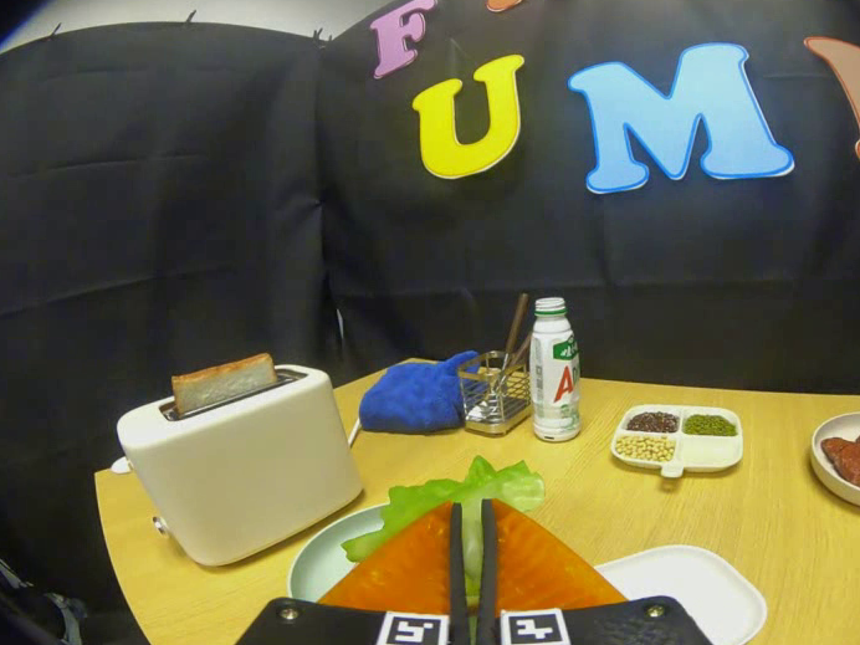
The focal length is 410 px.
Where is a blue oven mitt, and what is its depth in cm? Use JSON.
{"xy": [411, 405], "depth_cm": 56.0}
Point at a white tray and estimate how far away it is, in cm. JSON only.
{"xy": [705, 451], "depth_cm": 39.1}
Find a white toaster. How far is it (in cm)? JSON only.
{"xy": [241, 464], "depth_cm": 28.8}
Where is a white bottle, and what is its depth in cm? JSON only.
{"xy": [556, 356], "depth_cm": 48.2}
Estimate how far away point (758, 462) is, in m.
0.361
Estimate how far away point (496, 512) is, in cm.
13.0
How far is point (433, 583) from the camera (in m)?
0.083
